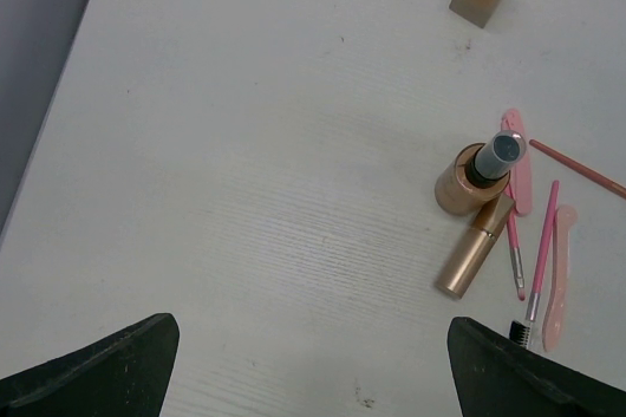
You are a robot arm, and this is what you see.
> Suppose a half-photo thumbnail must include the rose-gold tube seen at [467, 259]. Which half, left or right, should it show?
right
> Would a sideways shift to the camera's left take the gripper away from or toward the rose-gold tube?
away from
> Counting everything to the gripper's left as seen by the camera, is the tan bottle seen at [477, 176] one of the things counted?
no
